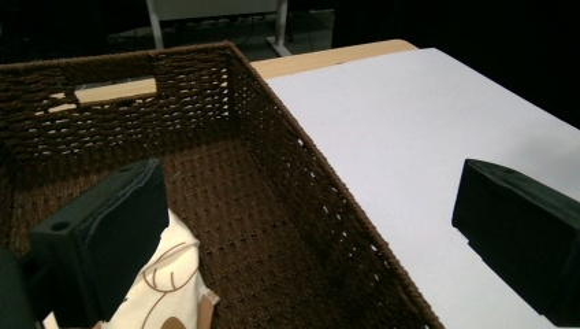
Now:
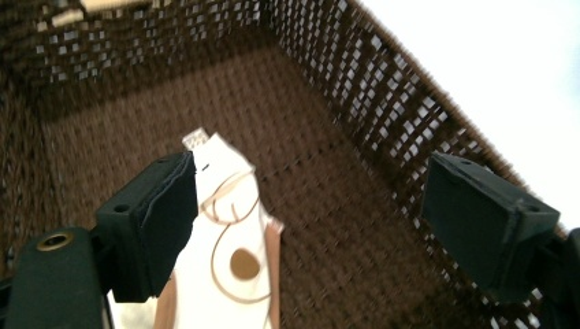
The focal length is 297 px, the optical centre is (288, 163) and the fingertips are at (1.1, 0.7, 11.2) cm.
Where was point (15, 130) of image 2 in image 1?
out of view
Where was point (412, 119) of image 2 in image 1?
[327, 204]
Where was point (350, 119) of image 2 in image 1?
[291, 203]
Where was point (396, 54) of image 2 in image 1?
[311, 152]
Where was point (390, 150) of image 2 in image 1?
[317, 230]
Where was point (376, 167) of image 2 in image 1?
[311, 247]
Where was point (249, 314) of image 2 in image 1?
out of view
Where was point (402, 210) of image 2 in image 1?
[333, 287]
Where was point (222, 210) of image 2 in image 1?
[161, 278]
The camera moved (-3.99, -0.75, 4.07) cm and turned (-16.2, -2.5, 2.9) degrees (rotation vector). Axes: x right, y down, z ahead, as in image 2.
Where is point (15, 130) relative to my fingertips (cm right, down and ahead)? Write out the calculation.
Match in image 1: out of view, so can't triangulate
Estimated depth ≈ 22.7 cm
Right of the camera ≈ -21.1 cm
Down from the camera ≈ -2.5 cm
Offset = (right, down, depth) − fingertips = (-21.1, -2.5, 22.7) − (1.1, 0.7, 11.2) = (-22.2, -3.2, 11.5) cm
Would the fingertips close on that exact spot? no
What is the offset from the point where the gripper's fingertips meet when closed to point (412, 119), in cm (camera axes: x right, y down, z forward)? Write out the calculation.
Match in image 1: (327, 204)
Lens distortion: small
Corrected for the turn = (327, 204) rotated by (16.2, 2.5, -2.9) degrees = (340, 117)
Disparity in x = 340 − 412 = -72 px
Pixels from centre = 340 − 288 = 52 px
Depth = (focal length × move right − pixels from centre × move ahead) / disparity = (297 × (-3.99) − 52 × 4.07) / (-72) = (-1185.03 − 211.64) / (-72) = -1396.67 / (-72) = 19.4 cm
Right of the camera = (x − centre x) × depth / focal length = (412 − 288) × 19.4 / 297 = 8.1 cm
Down from the camera = (y − centre y) × depth / focal length = (119 − 163) × 19.4 / 297 = -2.9 cm
Offset = (right, down, depth) − fingertips = (8.1, -2.9, 19.4) − (1.1, 0.7, 11.2) = (7.0, -3.6, 8.2) cm
Would the fingertips close on that exact spot? no
